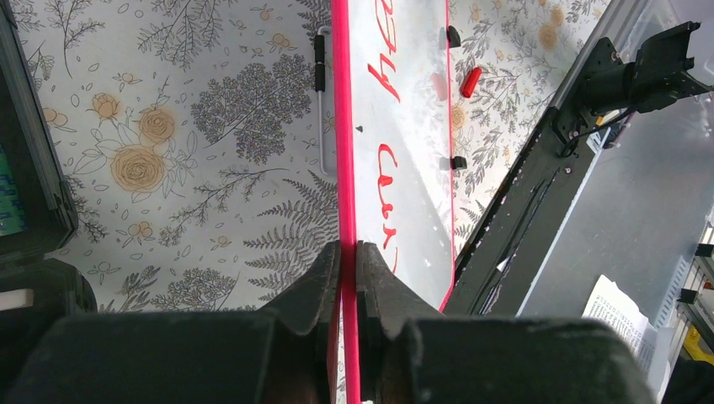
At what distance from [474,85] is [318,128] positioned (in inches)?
8.60

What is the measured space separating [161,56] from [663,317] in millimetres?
916

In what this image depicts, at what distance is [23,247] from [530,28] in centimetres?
61.2

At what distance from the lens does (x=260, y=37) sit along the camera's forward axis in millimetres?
347

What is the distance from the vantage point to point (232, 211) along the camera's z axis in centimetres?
33.9

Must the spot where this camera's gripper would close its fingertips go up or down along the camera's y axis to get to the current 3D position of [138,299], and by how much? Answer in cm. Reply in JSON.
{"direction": "down", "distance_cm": 6.1}

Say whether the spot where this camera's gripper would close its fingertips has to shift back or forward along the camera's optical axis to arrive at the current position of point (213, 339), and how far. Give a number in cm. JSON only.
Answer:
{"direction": "back", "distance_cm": 11.7}

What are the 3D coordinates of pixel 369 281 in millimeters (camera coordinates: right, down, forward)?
(3, 20, 97)

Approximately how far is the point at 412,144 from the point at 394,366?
0.708 feet

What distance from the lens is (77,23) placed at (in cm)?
28.4

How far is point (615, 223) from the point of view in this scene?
0.612m

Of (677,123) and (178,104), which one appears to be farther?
(677,123)

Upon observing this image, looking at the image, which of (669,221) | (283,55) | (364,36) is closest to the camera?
(364,36)

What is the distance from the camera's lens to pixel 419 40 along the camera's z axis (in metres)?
0.273

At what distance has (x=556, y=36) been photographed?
0.540 metres

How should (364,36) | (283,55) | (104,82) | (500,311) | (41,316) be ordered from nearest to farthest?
(364,36) < (41,316) < (104,82) < (283,55) < (500,311)

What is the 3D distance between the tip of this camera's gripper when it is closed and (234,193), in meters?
0.224

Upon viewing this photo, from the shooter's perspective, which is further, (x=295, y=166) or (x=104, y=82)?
(x=295, y=166)

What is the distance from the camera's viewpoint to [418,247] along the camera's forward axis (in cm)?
25.5

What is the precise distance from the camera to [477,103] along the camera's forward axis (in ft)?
1.550

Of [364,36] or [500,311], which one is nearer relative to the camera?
[364,36]

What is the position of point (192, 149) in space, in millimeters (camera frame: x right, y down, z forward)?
(-149, -51, 322)

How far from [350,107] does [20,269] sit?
246 mm

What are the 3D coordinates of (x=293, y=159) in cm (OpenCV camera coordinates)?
(-6.6, -4.6, 36.4)

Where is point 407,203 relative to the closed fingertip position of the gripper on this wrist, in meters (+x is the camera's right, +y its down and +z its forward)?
(0.032, -0.020, 0.076)

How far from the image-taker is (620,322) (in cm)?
61.8
